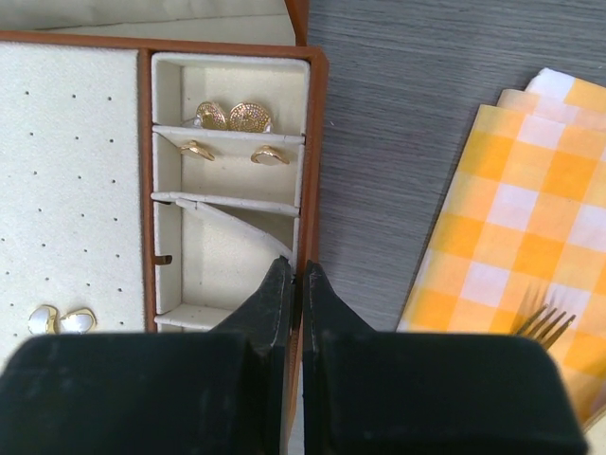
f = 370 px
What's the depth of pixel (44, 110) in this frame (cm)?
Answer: 13.1 centimeters
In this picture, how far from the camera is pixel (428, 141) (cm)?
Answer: 24.0 centimeters
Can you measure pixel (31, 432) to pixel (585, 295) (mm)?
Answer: 285 millimeters
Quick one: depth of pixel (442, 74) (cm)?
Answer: 23.3 centimeters
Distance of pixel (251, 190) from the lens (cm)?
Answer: 14.3 centimeters
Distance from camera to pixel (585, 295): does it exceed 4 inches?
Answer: yes
